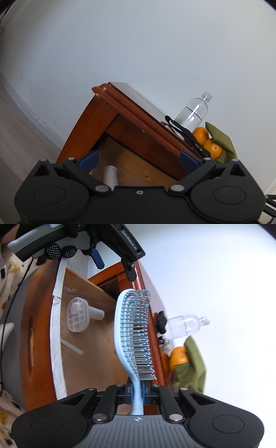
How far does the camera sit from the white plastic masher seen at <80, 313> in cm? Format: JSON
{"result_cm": 26.3}
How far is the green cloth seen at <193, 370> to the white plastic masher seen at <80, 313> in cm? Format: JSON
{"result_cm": 29.0}
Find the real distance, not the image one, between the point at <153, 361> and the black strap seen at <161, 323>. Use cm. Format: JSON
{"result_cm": 8.8}
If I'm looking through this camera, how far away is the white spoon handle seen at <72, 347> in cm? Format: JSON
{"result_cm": 27.8}
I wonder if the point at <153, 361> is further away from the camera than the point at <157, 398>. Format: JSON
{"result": true}
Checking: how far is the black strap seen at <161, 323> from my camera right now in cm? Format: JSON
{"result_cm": 27.4}
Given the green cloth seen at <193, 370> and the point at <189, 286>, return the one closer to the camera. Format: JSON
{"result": "green cloth seen at <193, 370>"}
